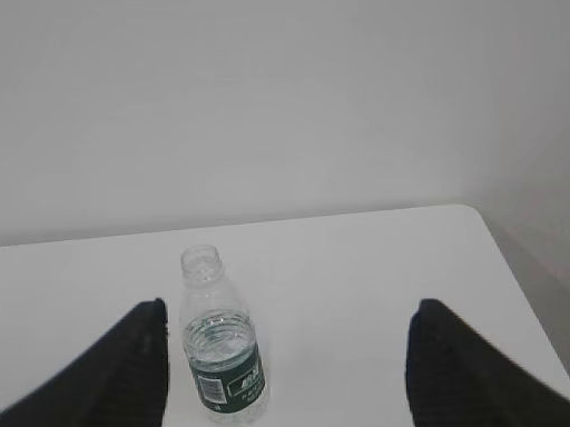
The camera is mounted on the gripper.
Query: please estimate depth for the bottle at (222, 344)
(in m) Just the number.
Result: 0.432
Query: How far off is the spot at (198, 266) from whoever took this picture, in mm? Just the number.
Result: 406
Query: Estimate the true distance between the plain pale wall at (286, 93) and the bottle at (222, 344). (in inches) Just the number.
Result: 12.6
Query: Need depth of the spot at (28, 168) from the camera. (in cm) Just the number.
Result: 70.1
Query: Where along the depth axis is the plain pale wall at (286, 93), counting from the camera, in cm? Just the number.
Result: 63.5
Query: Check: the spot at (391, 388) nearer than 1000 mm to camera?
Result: yes
